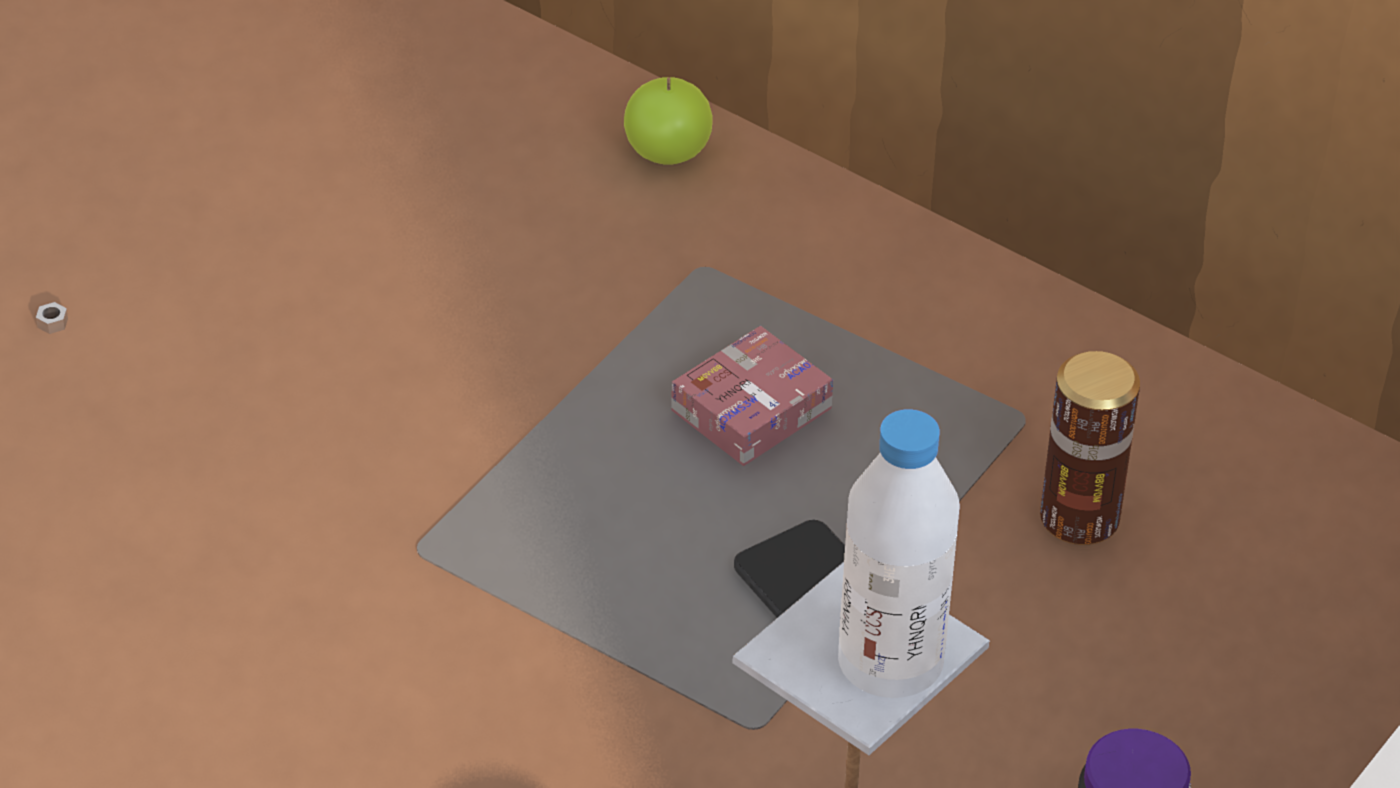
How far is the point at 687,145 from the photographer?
250.4 cm

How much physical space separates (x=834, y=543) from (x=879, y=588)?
1.512 feet

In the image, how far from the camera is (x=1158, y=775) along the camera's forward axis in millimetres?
2004

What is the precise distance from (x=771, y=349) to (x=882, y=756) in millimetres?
340

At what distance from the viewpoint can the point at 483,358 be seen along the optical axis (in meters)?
2.386

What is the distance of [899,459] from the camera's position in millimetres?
1742

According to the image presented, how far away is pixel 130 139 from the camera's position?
8.355 feet

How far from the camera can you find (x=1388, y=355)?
254.1 centimetres

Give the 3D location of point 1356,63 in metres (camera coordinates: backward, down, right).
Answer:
(-2.399, -0.231, 0.459)

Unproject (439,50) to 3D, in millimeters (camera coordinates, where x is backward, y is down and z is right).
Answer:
(-2627, -263, -199)

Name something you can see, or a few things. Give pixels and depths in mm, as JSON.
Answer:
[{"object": "can", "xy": [1089, 447], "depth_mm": 2199}, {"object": "nut", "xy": [51, 313], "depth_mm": 2405}]

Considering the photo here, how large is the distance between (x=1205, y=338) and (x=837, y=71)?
363mm

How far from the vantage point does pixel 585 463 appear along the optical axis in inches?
91.03

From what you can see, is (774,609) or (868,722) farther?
(774,609)

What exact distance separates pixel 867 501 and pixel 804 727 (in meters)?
0.416

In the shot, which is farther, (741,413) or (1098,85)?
(1098,85)

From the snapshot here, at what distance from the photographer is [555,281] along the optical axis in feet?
8.016

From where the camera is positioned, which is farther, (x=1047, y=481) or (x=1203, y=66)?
(x=1203, y=66)
